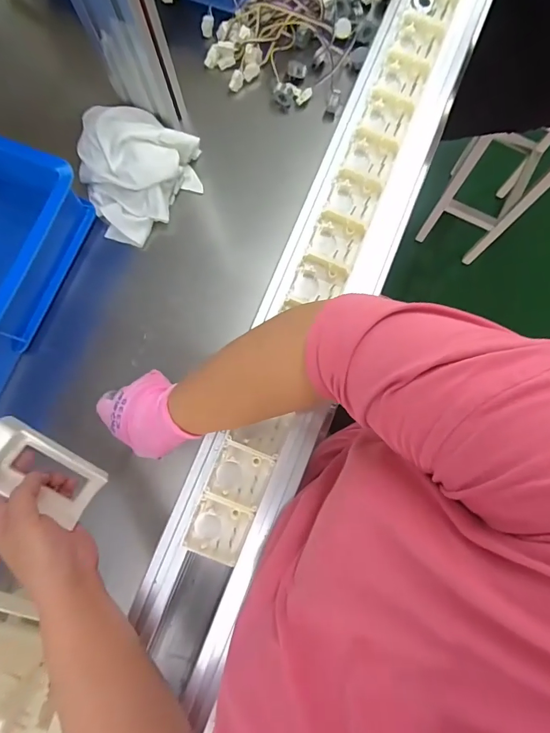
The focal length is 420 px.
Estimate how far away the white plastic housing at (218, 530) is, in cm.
37.9
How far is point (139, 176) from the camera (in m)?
0.53
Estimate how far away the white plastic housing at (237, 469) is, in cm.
38.7
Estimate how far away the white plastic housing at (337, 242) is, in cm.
42.3
